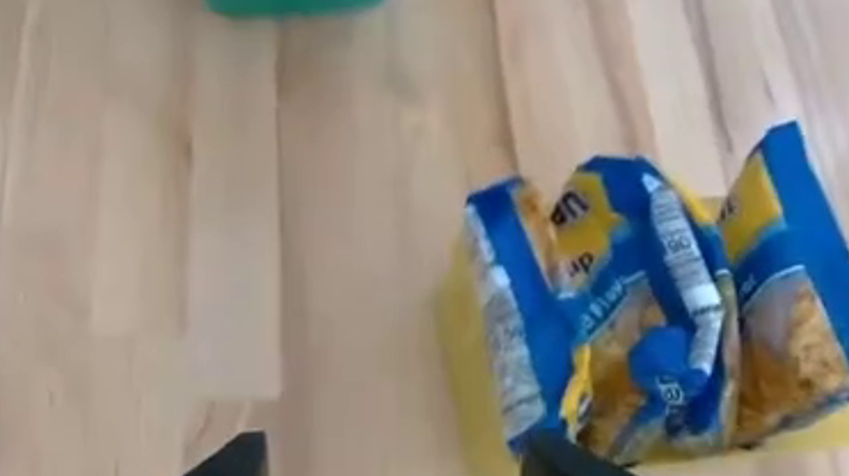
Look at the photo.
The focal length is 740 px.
### How far are the gripper fingertips from the yellow tray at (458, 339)?
A. 0.49 meters B. 0.07 meters C. 0.25 meters D. 0.13 meters
C

### how far ahead along the gripper direction is the packet at (820, 353)
A. 0.06 meters B. 0.17 meters C. 0.30 meters D. 0.10 meters
B

### For alignment with the packet at (820, 353), is a rightward move of the end effector required?
A. Yes B. No
A

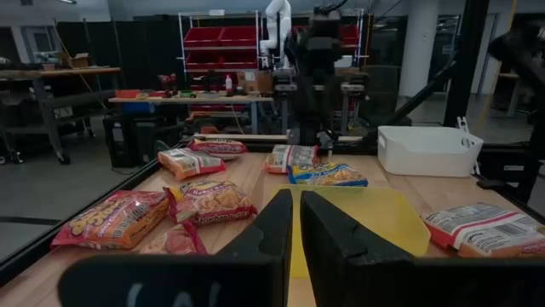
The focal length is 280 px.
### How far are the gripper fingertips from the packet at (112, 226)?
A. 0.08 meters B. 0.13 meters C. 0.22 meters D. 0.35 meters
D

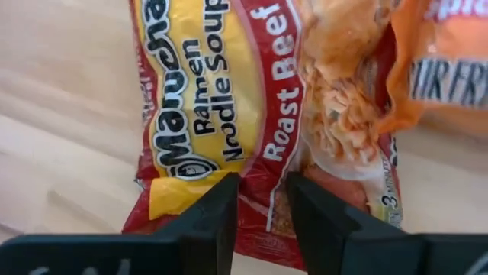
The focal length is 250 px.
### How far are the gripper fingertips from the red-and-yellow Maruchan noodle packet at (263, 69)?
A. 0.02 meters B. 0.10 meters C. 0.21 meters D. 0.05 meters
D

